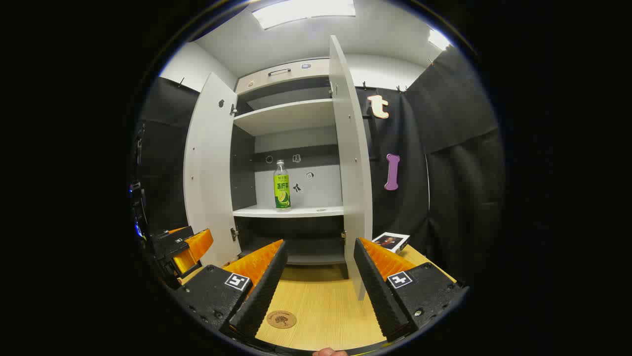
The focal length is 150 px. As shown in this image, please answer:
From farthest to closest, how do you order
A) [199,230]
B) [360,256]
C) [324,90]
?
[324,90], [199,230], [360,256]

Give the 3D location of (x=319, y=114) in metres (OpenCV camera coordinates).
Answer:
(0.014, -0.413, 0.640)

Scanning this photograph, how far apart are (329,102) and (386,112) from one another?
66.7 cm

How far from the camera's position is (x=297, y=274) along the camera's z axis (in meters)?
0.530

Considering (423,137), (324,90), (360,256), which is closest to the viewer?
(360,256)

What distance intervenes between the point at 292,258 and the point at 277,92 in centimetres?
91.8

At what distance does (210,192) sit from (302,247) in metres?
0.511

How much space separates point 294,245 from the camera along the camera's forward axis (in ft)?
2.287

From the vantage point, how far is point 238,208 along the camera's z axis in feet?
2.324

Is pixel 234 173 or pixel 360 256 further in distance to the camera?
pixel 234 173

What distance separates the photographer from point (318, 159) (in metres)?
0.867

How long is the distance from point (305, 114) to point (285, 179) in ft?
1.209

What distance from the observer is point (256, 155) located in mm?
909

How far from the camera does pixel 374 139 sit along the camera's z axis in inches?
35.86

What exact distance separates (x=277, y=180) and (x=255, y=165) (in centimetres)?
37.0

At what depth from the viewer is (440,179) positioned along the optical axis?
73.7 cm

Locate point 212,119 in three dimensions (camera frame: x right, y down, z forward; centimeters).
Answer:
(-44.0, -33.6, 43.2)

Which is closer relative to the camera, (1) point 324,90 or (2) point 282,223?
(1) point 324,90

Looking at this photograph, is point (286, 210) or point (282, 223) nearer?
point (286, 210)

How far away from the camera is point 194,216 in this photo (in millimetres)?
385

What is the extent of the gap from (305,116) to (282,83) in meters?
0.248

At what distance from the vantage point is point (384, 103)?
0.877m

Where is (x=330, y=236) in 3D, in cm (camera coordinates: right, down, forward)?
(7.9, 29.4, 79.5)
